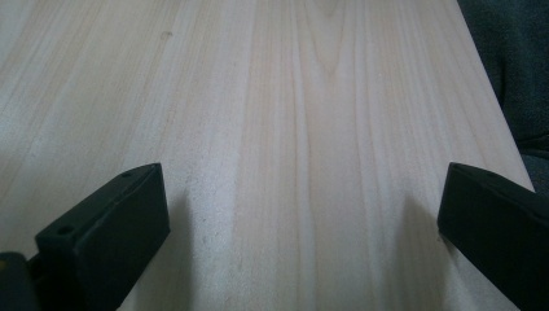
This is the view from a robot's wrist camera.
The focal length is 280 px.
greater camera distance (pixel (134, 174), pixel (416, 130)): Pixel (416, 130)
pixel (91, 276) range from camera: 5.2 cm
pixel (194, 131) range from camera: 11.2 cm
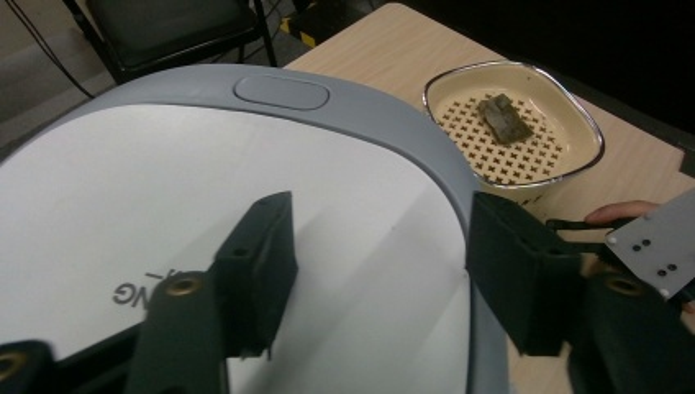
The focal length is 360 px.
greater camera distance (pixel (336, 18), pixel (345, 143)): Pixel (336, 18)
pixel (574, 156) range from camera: 32.1 cm
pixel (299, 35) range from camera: 156.6 cm
